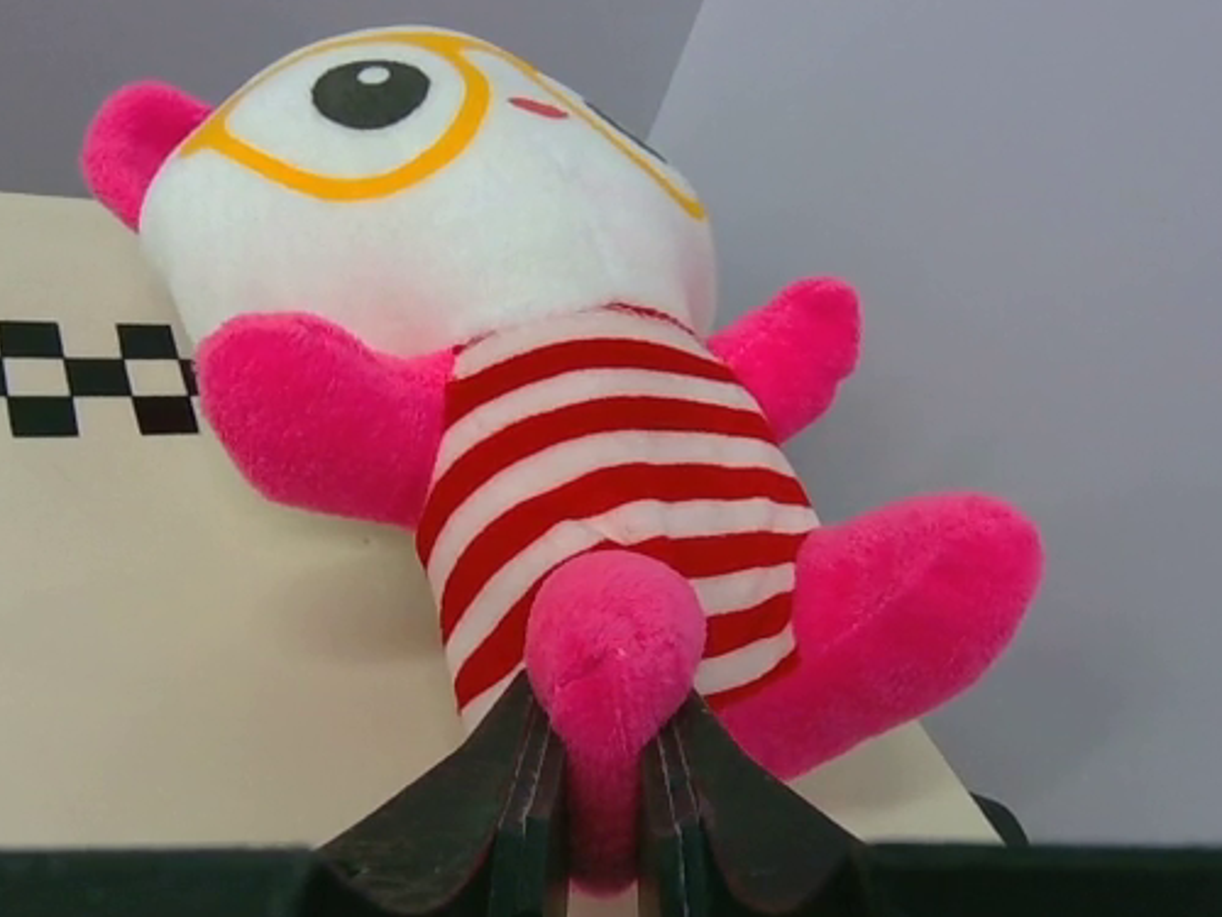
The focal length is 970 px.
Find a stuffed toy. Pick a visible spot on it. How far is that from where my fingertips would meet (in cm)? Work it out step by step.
Where the fingertips would meet: pixel (587, 678), depth ≈ 14.9 cm
Stuffed toy: pixel (441, 279), depth ≈ 16.3 cm
Ahead = object depth - fingertip depth = 16.3 - 14.9 = 1.4 cm
Right of the fingertips ≈ -2.5 cm
Down from the fingertips ≈ -6.5 cm
Distance = √(ahead² + right² + down²) = √(1.4² + (-2.5)² + (-6.5)²) = 7.1 cm
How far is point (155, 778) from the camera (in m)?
0.16
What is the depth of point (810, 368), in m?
0.20
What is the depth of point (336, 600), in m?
0.20
